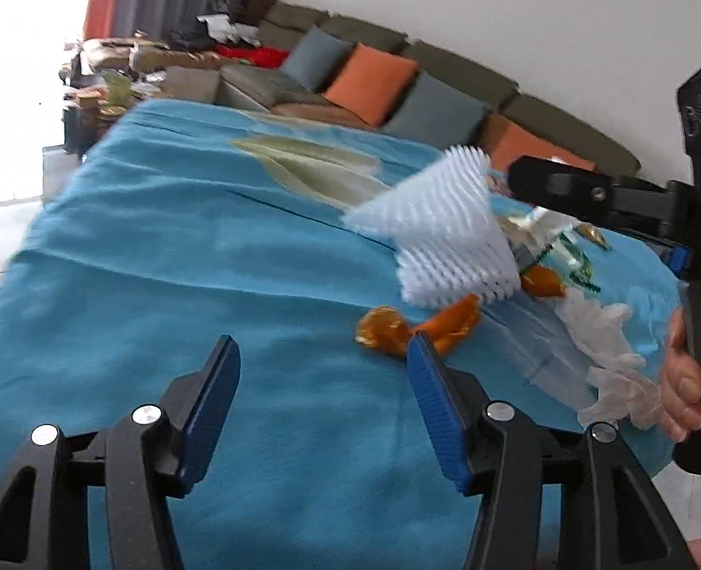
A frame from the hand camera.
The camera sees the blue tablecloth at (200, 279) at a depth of 162 millimeters.
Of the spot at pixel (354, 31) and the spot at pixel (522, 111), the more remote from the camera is the spot at pixel (354, 31).
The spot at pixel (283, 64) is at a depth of 1904 millimeters.
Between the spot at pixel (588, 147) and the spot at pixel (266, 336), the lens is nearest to the spot at pixel (266, 336).
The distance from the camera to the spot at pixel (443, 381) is 91 millimeters.
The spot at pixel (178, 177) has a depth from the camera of 224 millimeters.
